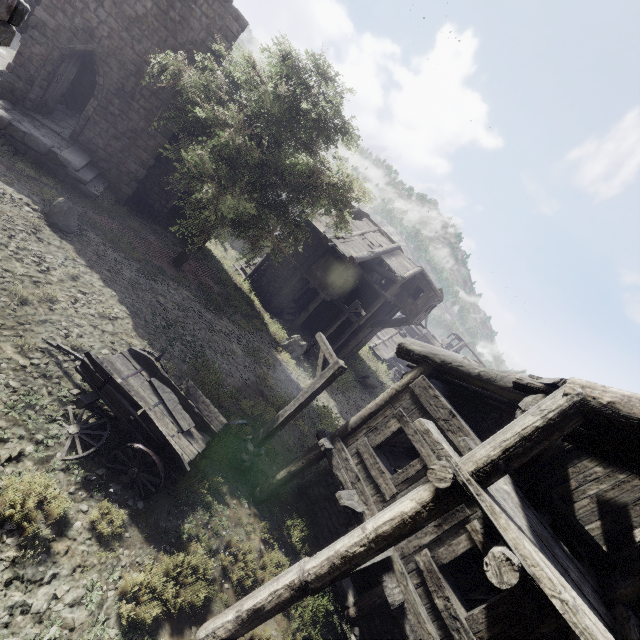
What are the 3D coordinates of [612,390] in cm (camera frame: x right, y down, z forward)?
(318, 77, 348)

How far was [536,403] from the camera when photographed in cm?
405

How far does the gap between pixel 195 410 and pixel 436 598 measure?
6.29 m

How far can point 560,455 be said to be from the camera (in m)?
8.88

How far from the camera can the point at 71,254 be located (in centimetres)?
1065

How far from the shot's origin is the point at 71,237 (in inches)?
451

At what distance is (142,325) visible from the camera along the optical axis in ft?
35.1

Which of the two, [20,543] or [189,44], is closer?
[20,543]

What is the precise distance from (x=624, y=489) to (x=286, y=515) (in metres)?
8.83

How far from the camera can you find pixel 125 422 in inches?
258

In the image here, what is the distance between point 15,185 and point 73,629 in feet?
44.7

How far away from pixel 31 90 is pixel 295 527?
20.7 metres

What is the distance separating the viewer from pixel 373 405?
7812 millimetres

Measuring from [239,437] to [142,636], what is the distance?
5.43m

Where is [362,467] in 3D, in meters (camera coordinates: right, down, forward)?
(1.00, 3.47, 7.52)

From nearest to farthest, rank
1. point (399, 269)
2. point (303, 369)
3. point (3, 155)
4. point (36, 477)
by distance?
point (36, 477) → point (3, 155) → point (303, 369) → point (399, 269)

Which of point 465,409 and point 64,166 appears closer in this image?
point 465,409

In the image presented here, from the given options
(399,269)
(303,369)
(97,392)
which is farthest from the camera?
(399,269)

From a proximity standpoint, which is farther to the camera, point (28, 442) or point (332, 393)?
point (332, 393)

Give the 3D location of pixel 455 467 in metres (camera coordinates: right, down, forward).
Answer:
(1.68, 1.83, 3.96)

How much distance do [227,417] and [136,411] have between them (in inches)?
165

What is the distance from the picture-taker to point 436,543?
6.06 m

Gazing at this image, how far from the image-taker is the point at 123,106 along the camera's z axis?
50.6 ft
